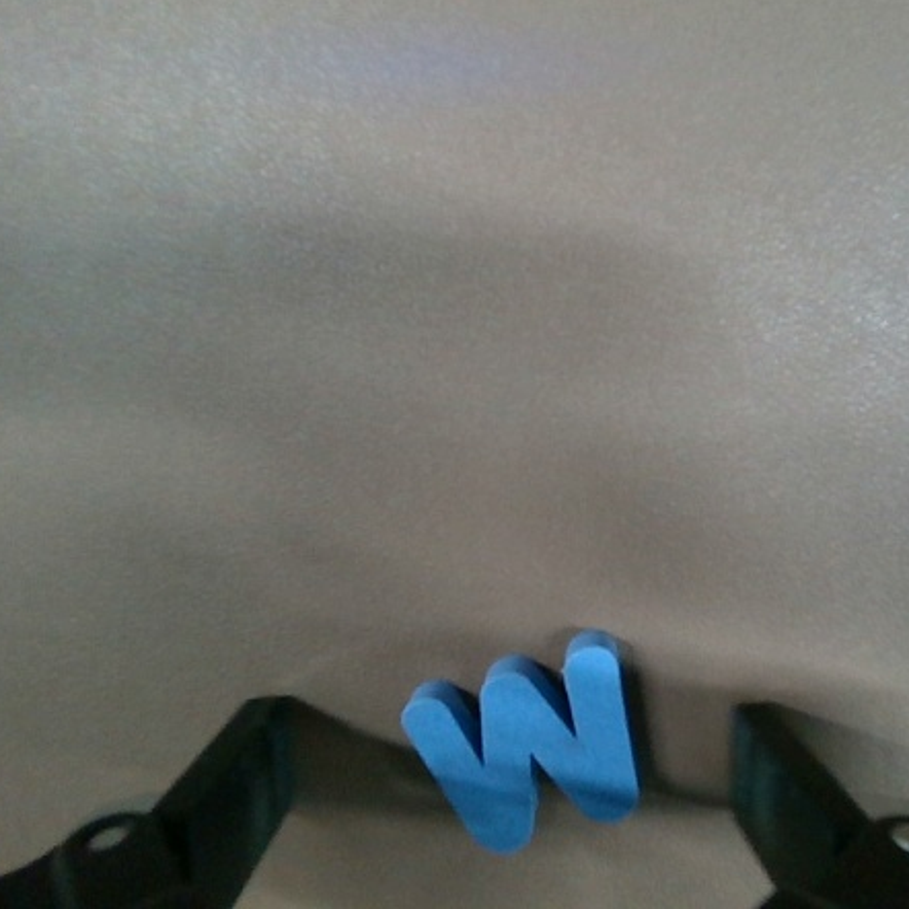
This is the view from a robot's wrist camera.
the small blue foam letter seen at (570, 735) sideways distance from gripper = 0.011 m right.
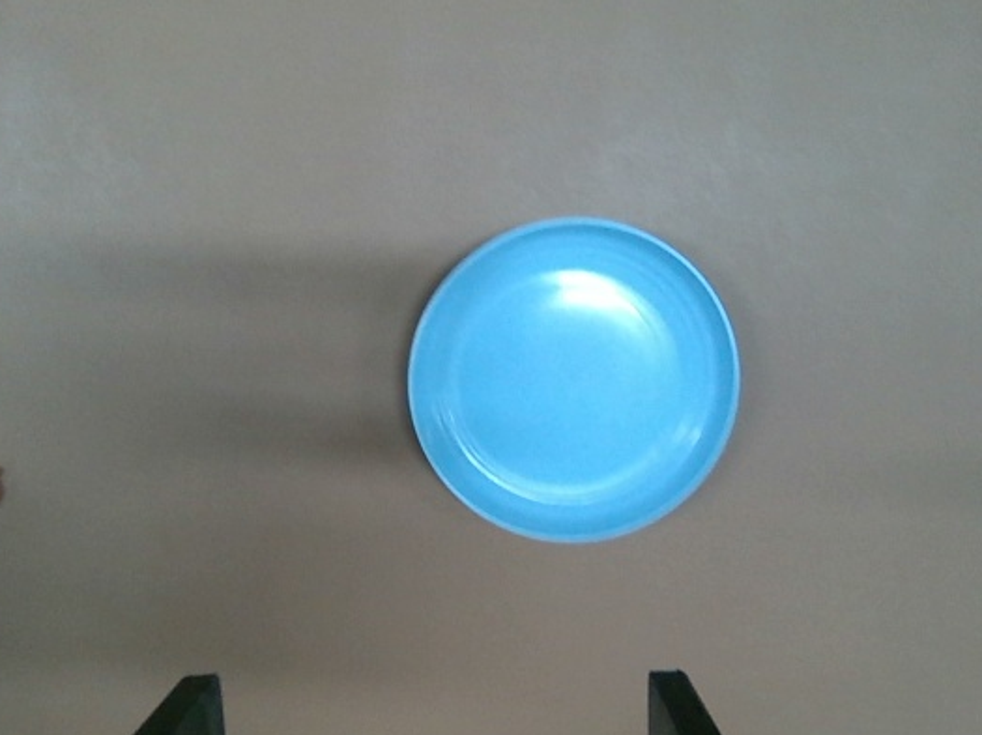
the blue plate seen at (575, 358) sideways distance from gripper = 0.069 m right.
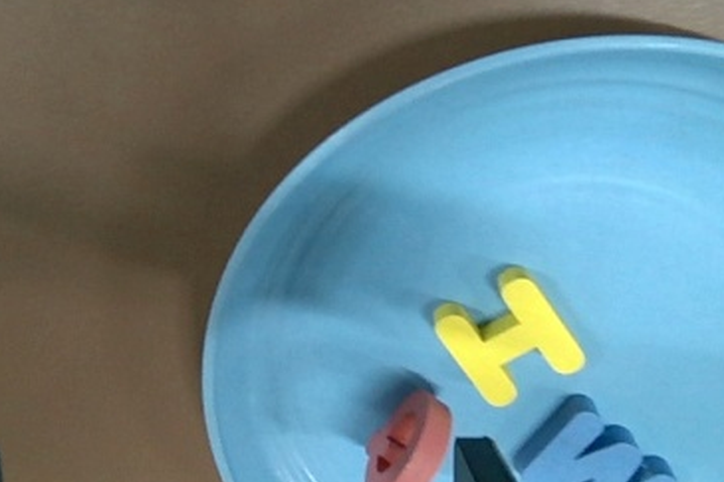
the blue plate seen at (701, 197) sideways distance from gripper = 0.115 m right.
